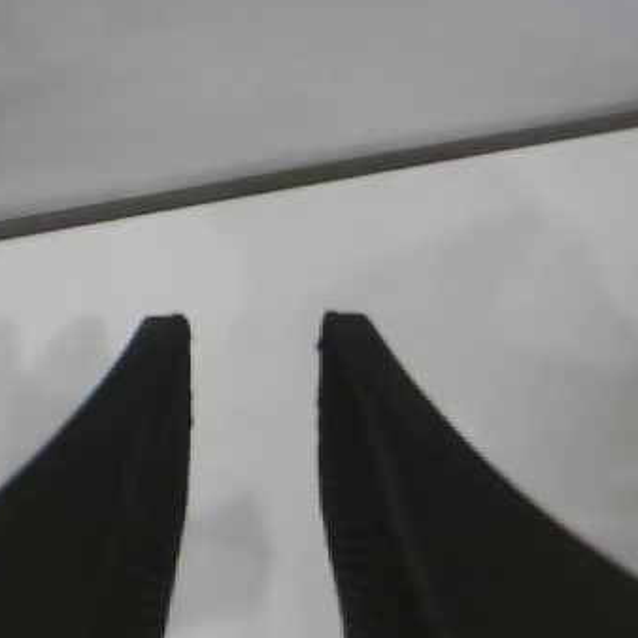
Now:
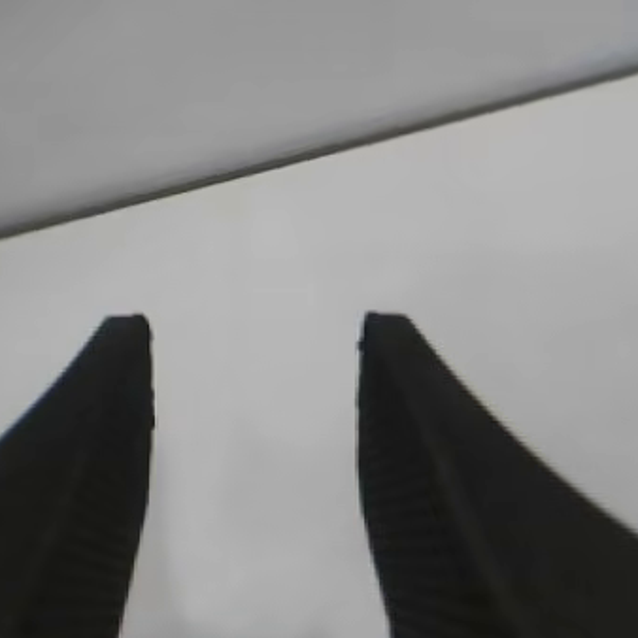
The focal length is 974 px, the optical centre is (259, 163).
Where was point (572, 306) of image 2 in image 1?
[541, 394]
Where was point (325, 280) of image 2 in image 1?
[254, 343]
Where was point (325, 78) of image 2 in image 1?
[288, 77]
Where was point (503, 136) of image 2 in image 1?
[483, 164]
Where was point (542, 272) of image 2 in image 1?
[512, 348]
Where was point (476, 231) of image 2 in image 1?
[442, 288]
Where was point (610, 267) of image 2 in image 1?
[588, 345]
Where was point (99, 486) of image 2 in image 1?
on the gripper
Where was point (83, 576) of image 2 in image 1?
on the gripper
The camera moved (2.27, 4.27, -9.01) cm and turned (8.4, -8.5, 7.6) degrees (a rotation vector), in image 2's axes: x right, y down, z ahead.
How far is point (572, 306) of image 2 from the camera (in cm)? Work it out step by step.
Match in image 1: (541, 394)
Lens distortion: small
Without the rotation = (541, 394) rotated by (-8.4, 8.5, -7.6) degrees = (765, 516)
Parallax in y = 516 - 306 = 210 px
Pixels from centre = 516 - 163 = 353 px
Depth = (focal length * move down - pixels from centre * move ahead) / parallax = (974 * 4.27 - 353 * (-9.01)) / 210 = (4158.98 - (-3180.53)) / 210 = 7339.51 / 210 = 35.0 cm
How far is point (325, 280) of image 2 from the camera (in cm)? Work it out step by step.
Match in image 1: (254, 343)
Lens distortion: small
Without the rotation = (254, 343) rotated by (-8.4, 8.5, -7.6) degrees = (437, 488)
Parallax in y = 488 - 280 = 208 px
Pixels from centre = 488 - 163 = 325 px
Depth = (focal length * move down - pixels from centre * move ahead) / parallax = (974 * 4.27 - 325 * (-9.01)) / 208 = (4158.98 - (-2928.25)) / 208 = 7087.23 / 208 = 34.1 cm
